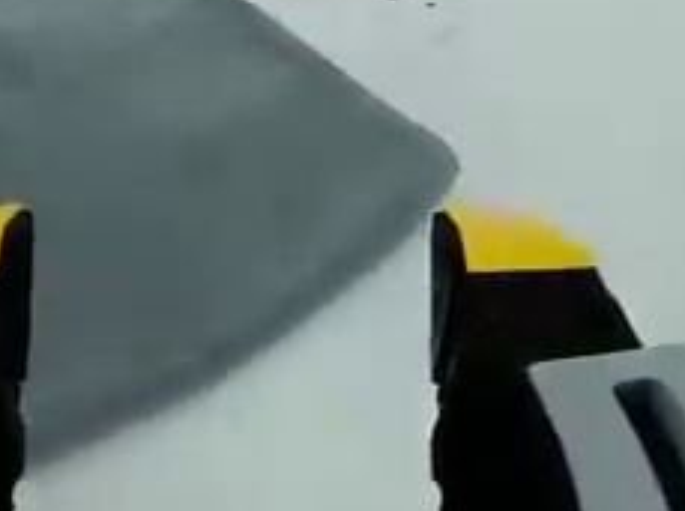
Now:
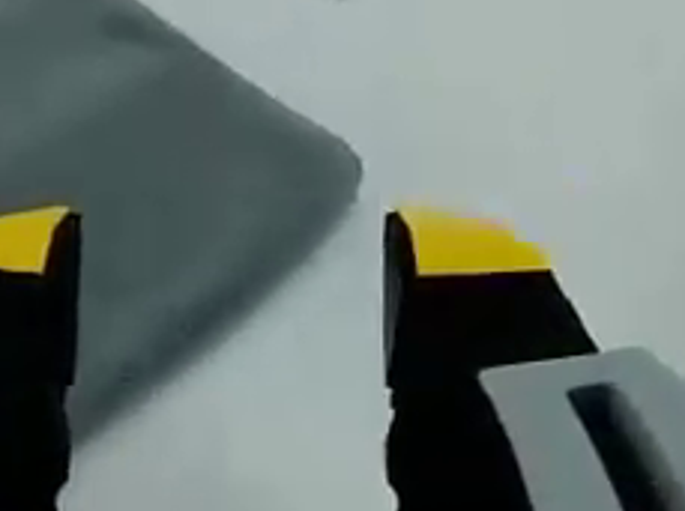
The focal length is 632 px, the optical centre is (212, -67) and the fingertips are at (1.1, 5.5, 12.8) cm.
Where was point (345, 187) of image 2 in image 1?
[445, 181]
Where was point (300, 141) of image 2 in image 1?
[415, 145]
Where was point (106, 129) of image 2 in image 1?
[257, 125]
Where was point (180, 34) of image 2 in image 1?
[318, 55]
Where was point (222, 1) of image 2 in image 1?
[344, 35]
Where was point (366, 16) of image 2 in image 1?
[457, 59]
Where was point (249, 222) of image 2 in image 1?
[371, 203]
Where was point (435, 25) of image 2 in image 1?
[510, 71]
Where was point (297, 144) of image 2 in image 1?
[412, 147]
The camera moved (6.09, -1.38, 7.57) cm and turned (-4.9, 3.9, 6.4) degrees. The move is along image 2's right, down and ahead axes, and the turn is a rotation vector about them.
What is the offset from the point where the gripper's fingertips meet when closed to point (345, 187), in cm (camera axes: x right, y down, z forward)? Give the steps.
Same point in image 1: (445, 181)
Lens distortion: too large to triangulate
Depth ≈ 25.5 cm
Right of the camera ≈ 5.8 cm
Down from the camera ≈ 11.1 cm
Offset = (right, down, depth) − fingertips = (5.8, 11.1, 25.5) − (1.1, 5.5, 12.8) = (4.7, 5.6, 12.7) cm
Would closing now pinch that exact spot? no
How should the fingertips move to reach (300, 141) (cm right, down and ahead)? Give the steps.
Same point in image 1: (415, 145)
Lens distortion: too large to triangulate
Depth ≈ 27.7 cm
Right of the camera ≈ 4.0 cm
Down from the camera ≈ 9.6 cm
Offset = (right, down, depth) − fingertips = (4.0, 9.6, 27.7) − (1.1, 5.5, 12.8) = (2.9, 4.1, 14.9) cm
Would closing now pinch that exact spot? no
